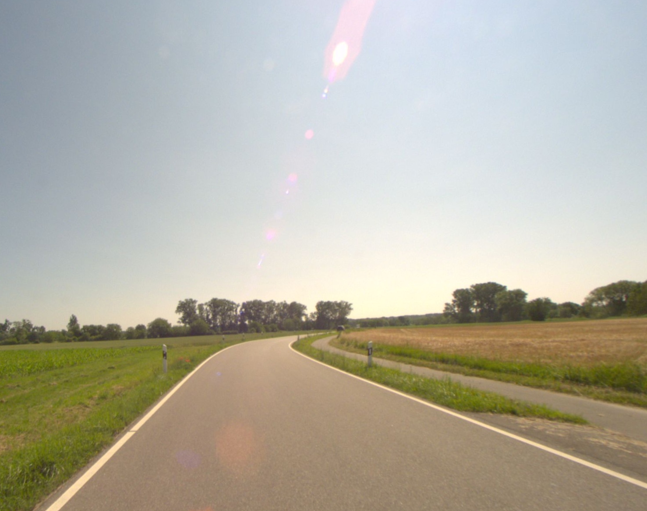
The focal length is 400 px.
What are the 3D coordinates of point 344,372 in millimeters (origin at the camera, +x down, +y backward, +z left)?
(4262, -14748, -710)

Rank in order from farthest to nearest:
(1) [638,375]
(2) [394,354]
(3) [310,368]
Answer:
(2) [394,354] > (3) [310,368] > (1) [638,375]

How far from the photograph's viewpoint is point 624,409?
9.22 m

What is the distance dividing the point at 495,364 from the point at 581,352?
5.12 meters

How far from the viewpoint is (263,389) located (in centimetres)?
1061

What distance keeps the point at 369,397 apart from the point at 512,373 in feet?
22.0

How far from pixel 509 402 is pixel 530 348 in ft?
41.1

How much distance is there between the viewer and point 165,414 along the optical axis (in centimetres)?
715

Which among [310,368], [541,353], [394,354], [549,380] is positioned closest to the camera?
[549,380]

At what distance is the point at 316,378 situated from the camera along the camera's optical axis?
43.2 ft

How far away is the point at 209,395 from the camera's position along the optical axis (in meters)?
9.54

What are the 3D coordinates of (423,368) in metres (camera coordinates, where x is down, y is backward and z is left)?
(4.84, -17.84, -4.11)

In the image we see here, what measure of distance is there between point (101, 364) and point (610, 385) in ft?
88.9

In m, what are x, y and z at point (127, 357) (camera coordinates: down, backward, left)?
(8.50, -31.16, 17.02)

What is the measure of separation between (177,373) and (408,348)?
616 inches

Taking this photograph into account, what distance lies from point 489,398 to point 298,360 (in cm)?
1222

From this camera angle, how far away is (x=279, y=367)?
1682cm

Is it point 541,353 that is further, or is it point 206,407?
point 541,353

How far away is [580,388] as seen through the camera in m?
11.5

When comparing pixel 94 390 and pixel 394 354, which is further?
pixel 394 354

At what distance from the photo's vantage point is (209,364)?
1770 centimetres

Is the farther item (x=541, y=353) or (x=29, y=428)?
(x=541, y=353)

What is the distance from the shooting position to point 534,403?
10021 millimetres
